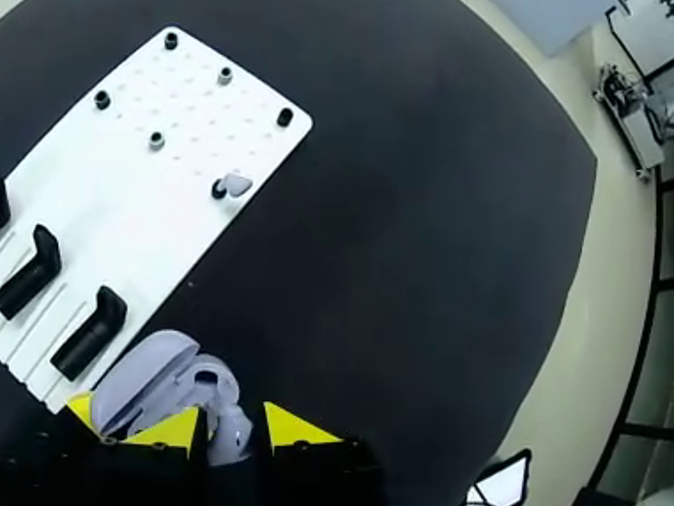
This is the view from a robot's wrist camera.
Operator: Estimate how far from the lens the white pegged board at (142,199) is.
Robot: Around 0.232 m.
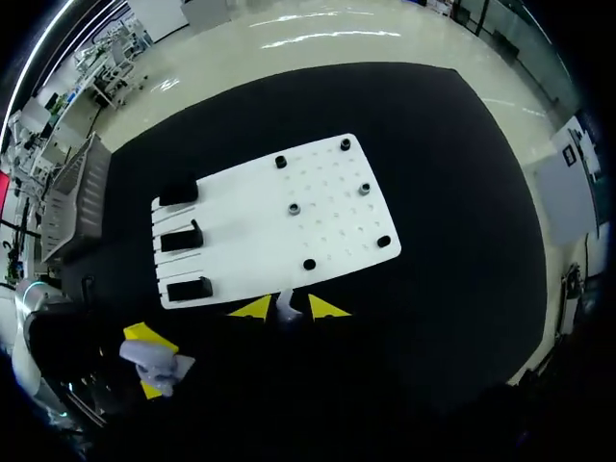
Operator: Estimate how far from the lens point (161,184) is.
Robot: Around 0.256 m.
